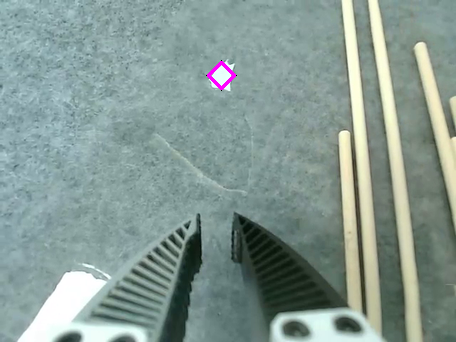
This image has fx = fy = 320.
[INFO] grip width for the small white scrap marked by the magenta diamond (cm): 1
